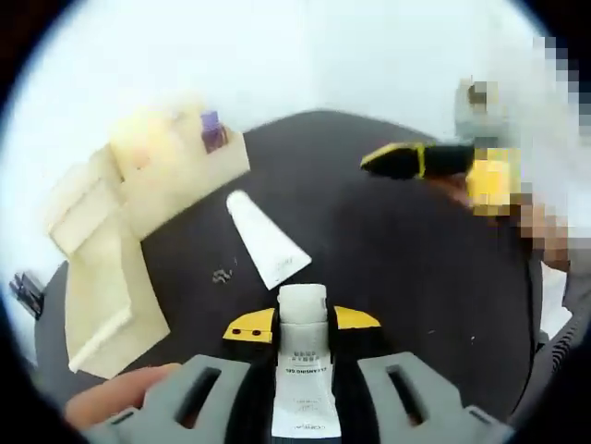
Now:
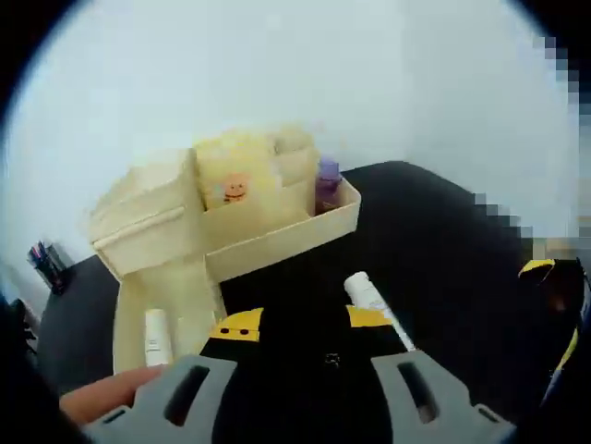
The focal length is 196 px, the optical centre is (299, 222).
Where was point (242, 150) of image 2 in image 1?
[146, 129]
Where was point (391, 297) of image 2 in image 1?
[279, 211]
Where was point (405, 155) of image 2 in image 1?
[317, 102]
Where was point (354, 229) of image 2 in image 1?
[248, 168]
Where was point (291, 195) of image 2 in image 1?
[188, 153]
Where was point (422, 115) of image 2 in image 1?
[325, 61]
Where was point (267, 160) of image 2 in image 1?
[167, 131]
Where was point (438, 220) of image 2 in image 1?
[341, 144]
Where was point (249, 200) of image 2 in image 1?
[154, 166]
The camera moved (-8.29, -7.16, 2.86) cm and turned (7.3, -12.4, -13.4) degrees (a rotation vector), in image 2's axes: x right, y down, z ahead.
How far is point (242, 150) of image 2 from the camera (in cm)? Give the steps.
Match in image 1: (146, 129)
Lens distortion: too large to triangulate
Estimated depth ≈ 28.0 cm
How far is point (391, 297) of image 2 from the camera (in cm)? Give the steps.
Match in image 1: (279, 211)
Lens distortion: too large to triangulate
Estimated depth ≈ 20.0 cm
